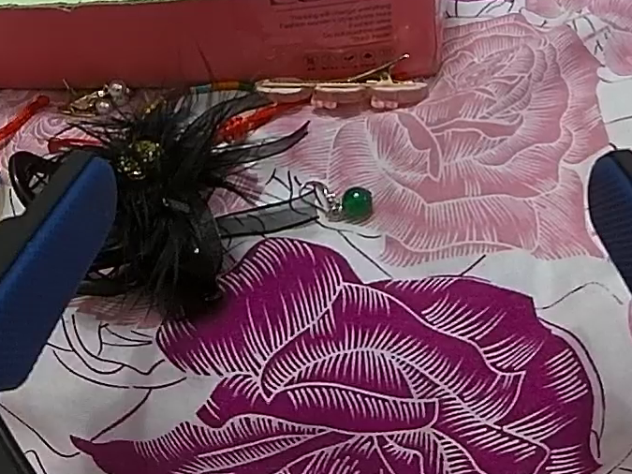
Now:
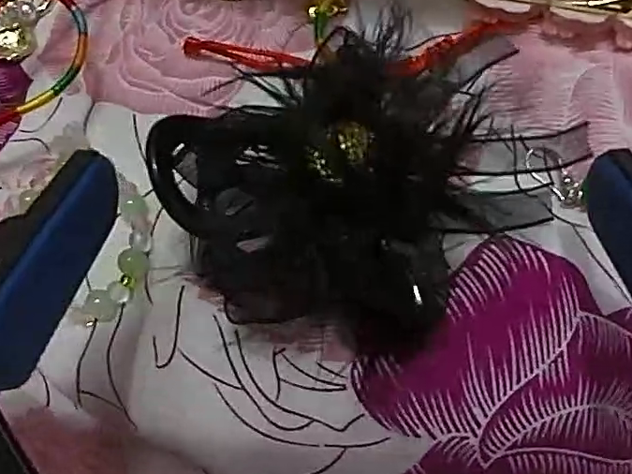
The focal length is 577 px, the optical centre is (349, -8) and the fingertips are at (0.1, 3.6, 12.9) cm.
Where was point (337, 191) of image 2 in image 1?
[130, 184]
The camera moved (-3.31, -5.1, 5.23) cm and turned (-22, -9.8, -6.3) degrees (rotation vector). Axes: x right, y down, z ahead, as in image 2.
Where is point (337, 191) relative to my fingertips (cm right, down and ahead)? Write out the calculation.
Same point in image 1: (130, 184)
Lens distortion: large, but it has little effect on this depth
With the camera's turn undone = (130, 184) rotated by (22, 9.8, 6.3) degrees = (238, -65)
Disparity in y = -65 - 191 = -256 px
Pixels from centre = -65 - (-8) = -57 px
Depth = (focal length * move down - pixels from centre * move ahead) / disparity = (577 * (-5.1) - (-57) * 5.23) / (-256) = (-2942.7 - (-298.11)) / (-256) = -2644.59 / (-256) = 10.3 cm
Right of the camera = (x - centre x) * depth / focal length = (337 - 349) * 10.3 / 577 = -0.2 cm
Down from the camera = (y - centre y) * depth / focal length = (191 - (-8)) * 10.3 / 577 = 3.6 cm
From the fingertips = (right, down, depth) - fingertips = (-0.2, 3.6, 10.3) - (0.1, 3.6, 12.9) = (-0.3, 0.0, -2.6) cm
Is that point where the fingertips would close? maybe
